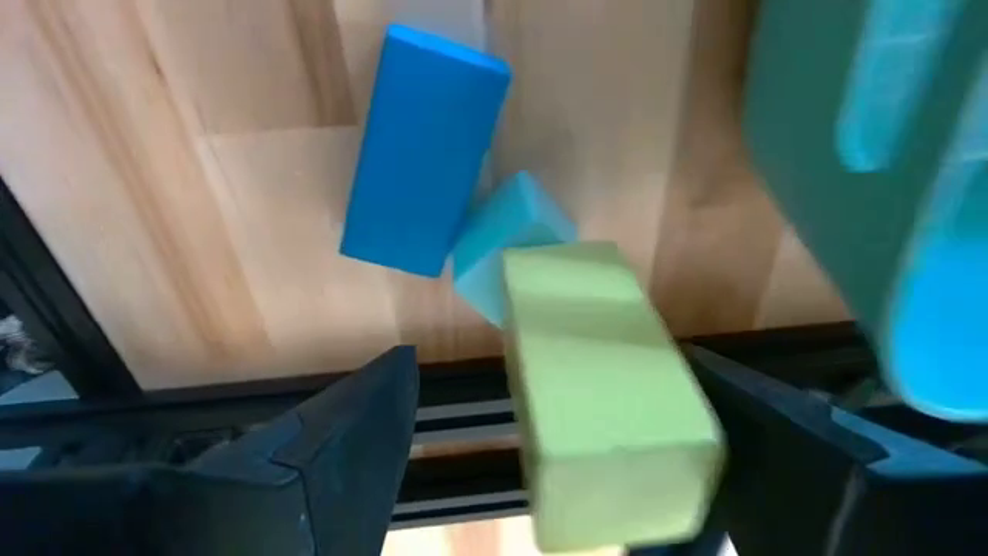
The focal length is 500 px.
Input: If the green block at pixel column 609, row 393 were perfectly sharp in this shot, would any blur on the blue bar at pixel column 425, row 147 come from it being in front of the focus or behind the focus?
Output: Behind the focus.
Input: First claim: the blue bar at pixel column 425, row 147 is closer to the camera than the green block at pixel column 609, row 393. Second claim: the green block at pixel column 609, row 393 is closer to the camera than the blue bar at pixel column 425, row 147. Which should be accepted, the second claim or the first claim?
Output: The second claim.
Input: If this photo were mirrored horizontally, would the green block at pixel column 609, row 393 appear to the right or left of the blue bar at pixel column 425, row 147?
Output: Left.
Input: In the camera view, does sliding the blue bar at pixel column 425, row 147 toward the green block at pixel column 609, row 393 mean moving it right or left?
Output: Right.
